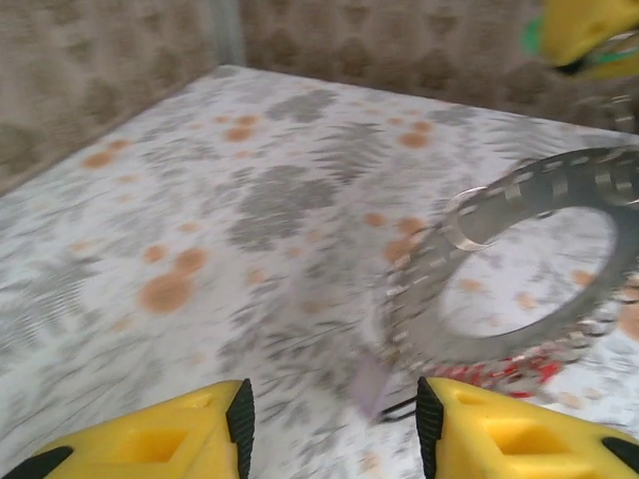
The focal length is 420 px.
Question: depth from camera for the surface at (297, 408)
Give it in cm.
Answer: 28.7 centimetres

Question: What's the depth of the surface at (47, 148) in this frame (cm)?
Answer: 55.7 centimetres

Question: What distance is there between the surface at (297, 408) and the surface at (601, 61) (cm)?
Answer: 25.7 centimetres

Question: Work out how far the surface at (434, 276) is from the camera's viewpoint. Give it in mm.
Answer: 169 millimetres

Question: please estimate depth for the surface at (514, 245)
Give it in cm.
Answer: 40.1 centimetres

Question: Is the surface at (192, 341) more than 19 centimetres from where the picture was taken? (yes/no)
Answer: yes

